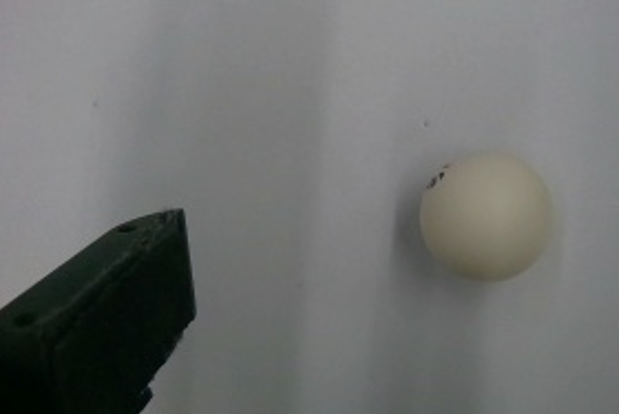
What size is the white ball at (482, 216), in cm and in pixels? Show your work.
Physical size: about 3.8 cm
Opposite edges: (421, 216), (549, 216)
Apparent size = 549 - 421 = 128 px
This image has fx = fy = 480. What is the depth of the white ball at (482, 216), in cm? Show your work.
Depth = focal length * physical size / apparent size = 480 * 3.8 / 128 = 14.2 cm
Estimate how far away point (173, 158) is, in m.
0.18
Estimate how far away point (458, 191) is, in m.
0.14
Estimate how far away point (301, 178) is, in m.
0.18
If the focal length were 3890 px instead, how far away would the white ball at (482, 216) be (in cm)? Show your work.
Depth = focal length * physical size / apparent size = 3890 * 3.8 / 128 = 115.5 cm
